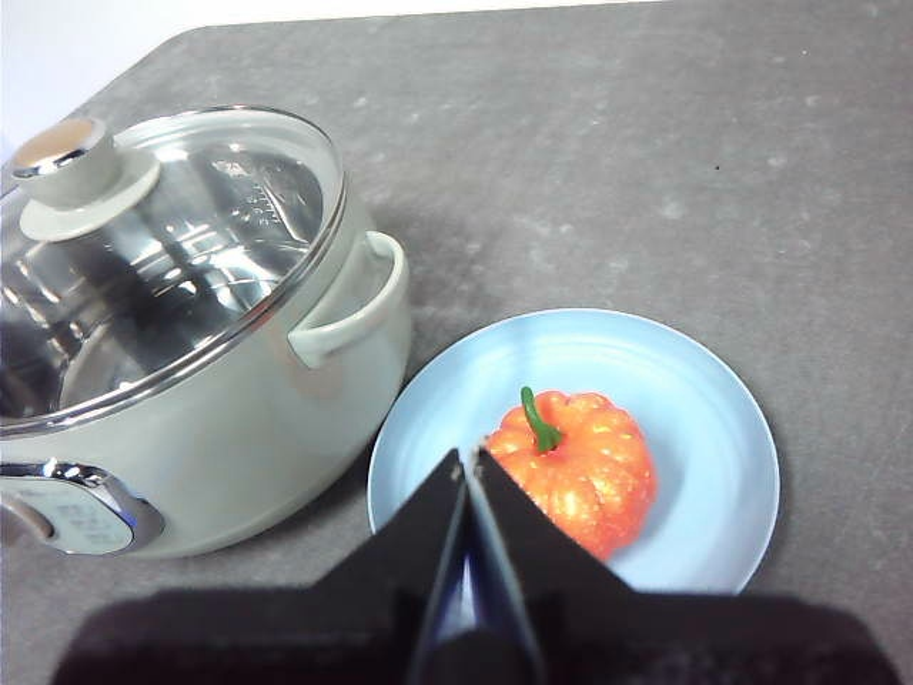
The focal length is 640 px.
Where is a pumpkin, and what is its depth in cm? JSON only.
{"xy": [585, 471], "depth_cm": 27.8}
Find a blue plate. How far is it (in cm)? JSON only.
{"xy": [713, 414], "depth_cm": 33.6}
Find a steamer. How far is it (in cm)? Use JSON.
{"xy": [257, 427], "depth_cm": 28.7}
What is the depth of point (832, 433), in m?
0.325
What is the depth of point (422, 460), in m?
0.360
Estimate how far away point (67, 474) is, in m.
0.265
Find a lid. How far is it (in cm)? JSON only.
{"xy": [216, 199], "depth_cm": 41.3}
